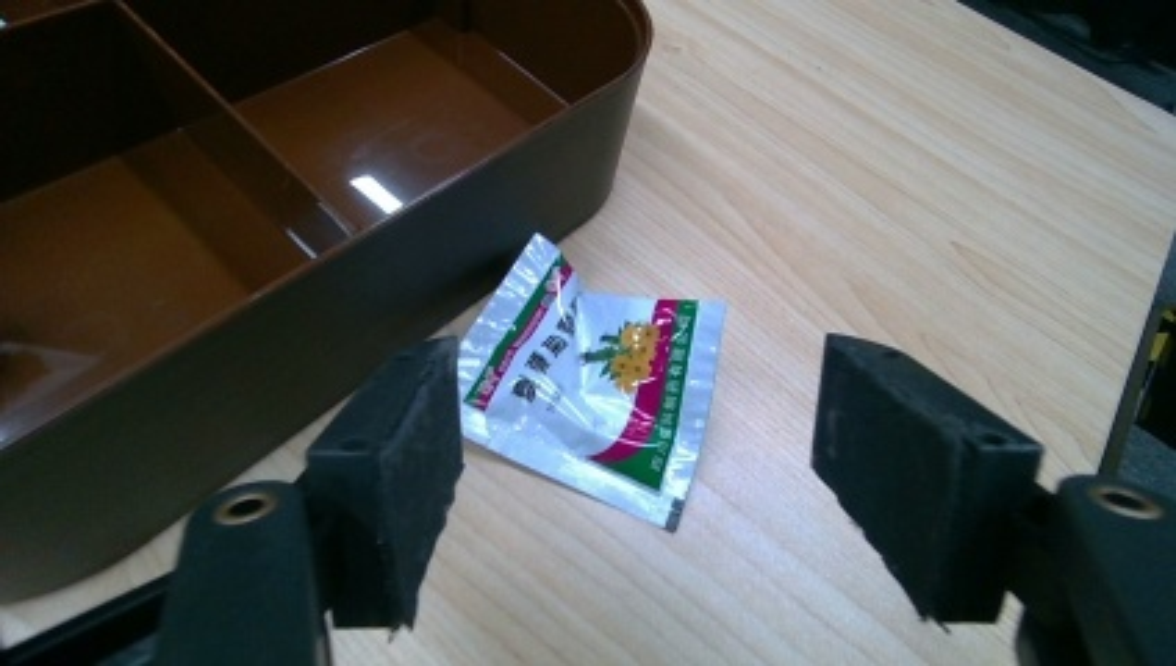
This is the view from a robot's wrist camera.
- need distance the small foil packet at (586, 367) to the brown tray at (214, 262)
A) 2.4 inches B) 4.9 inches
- B) 4.9 inches
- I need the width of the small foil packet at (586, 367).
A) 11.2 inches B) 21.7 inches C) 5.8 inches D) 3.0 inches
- D) 3.0 inches
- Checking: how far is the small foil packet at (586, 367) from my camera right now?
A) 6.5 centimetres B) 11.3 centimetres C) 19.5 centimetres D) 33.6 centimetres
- C) 19.5 centimetres
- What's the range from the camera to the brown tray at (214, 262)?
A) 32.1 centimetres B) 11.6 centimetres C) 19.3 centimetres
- C) 19.3 centimetres
